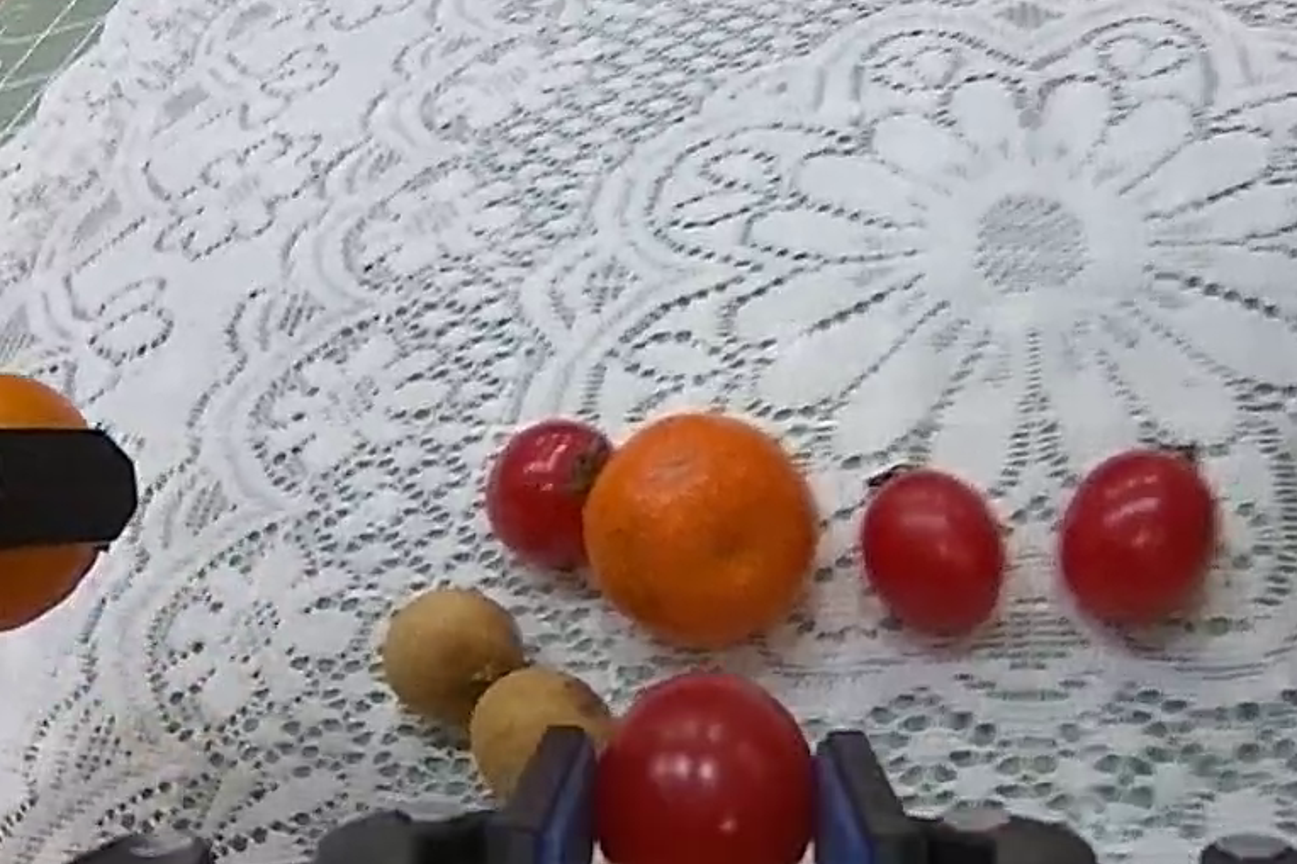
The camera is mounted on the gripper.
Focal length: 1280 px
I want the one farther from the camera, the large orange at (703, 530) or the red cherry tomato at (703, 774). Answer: large orange
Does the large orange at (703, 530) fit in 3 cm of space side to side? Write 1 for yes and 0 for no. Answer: 0
